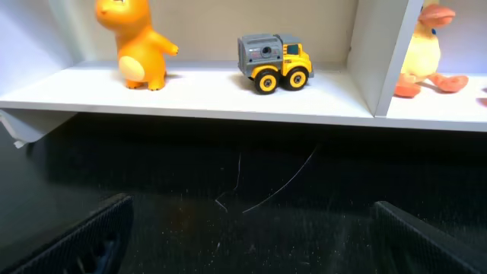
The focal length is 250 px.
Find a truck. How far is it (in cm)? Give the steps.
Location: (275, 62)
Edges: (274, 34), (276, 88)
Span in the image = √((276 − 274)² + (88 − 34)²) = 54 px
Physical span ≈ 6.9 cm
Distance from the camera = focal length × physical span / span in the image = 250 × 6.9 / 54 = 31.9 cm
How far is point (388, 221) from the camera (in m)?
0.09
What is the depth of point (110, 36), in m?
0.48
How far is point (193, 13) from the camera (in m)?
0.43
